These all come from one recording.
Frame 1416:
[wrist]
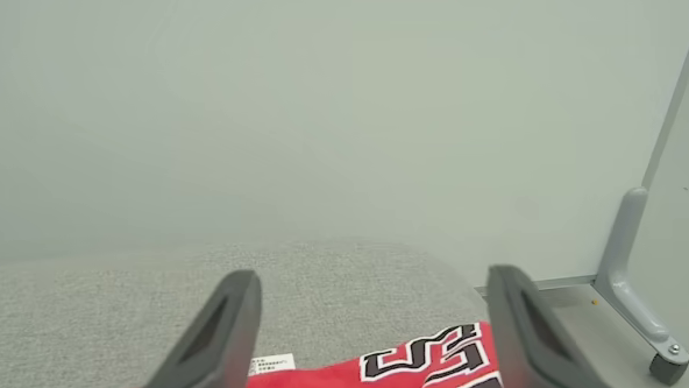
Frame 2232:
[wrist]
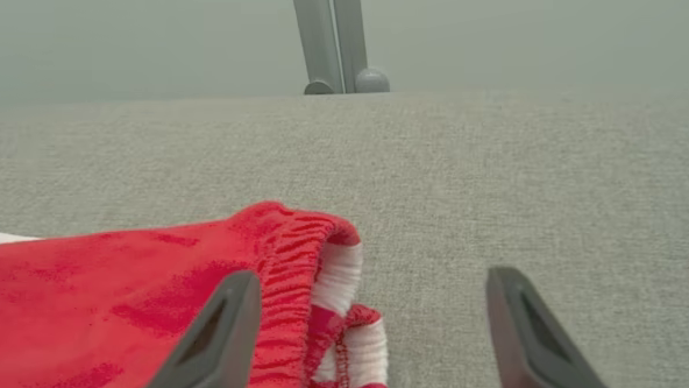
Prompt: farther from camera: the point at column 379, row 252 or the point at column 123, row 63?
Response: point at column 123, row 63

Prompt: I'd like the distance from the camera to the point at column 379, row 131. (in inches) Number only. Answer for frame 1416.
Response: 28.7

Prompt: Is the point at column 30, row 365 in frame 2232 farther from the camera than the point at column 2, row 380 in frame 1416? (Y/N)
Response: N

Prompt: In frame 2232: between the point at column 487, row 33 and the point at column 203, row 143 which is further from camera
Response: point at column 487, row 33

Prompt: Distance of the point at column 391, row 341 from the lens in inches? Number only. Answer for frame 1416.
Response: 13.3

